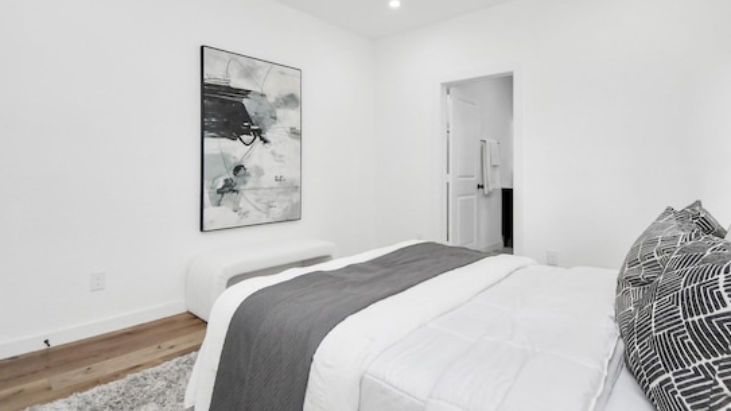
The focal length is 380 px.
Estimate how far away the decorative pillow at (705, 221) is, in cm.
152.0
